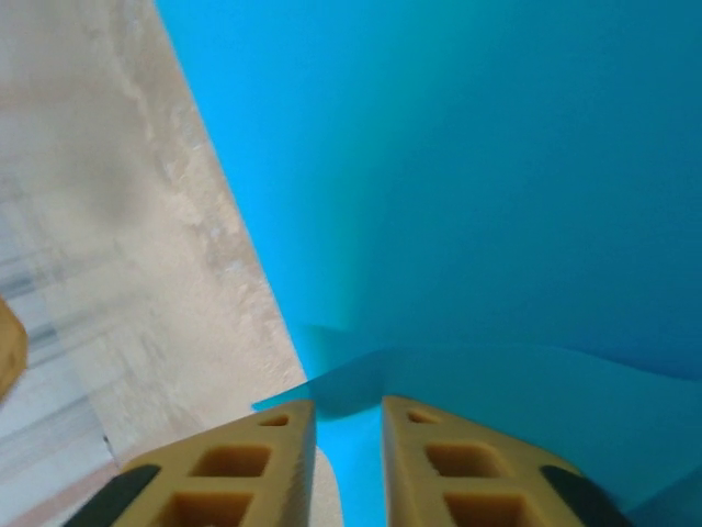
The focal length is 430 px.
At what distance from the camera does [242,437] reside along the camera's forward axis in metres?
0.073

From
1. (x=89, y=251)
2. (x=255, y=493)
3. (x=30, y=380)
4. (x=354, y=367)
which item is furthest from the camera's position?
(x=30, y=380)

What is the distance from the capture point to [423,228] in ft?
0.223

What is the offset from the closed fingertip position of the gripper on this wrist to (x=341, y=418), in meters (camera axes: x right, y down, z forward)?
(-0.002, 0.003, 0.008)

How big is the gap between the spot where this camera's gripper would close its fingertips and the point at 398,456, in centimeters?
2.7

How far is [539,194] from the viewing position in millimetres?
54

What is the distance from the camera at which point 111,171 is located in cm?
16.2

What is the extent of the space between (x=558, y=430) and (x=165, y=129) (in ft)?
0.378

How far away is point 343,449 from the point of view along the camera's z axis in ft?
0.351

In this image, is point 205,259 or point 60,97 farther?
point 60,97

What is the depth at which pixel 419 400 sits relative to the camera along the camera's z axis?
84 millimetres

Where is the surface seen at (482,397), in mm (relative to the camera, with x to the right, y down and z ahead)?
(22, 22, 71)

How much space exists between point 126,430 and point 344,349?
16.17 inches

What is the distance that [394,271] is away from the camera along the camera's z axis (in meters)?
0.076

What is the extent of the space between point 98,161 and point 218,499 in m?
0.154

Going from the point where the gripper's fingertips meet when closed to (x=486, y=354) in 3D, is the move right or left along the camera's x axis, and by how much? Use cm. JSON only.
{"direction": "right", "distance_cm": 2.1}

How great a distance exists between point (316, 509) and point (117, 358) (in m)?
0.218

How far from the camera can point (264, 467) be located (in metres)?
0.073

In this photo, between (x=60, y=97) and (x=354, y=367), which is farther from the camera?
(x=60, y=97)

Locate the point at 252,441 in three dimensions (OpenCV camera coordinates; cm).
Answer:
(-1.6, 3.0, 7.2)

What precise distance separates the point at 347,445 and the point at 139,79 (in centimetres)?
11.1

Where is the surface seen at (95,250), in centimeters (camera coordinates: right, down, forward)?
(-13.3, -0.5, 22.6)

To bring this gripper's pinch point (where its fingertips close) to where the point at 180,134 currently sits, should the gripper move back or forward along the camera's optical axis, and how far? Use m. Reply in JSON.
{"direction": "forward", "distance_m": 0.019}

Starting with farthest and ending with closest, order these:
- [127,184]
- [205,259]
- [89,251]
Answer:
[89,251]
[127,184]
[205,259]

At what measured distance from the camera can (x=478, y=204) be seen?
2.36 inches

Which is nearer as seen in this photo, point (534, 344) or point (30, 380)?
point (534, 344)

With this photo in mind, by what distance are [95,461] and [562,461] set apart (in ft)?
2.393
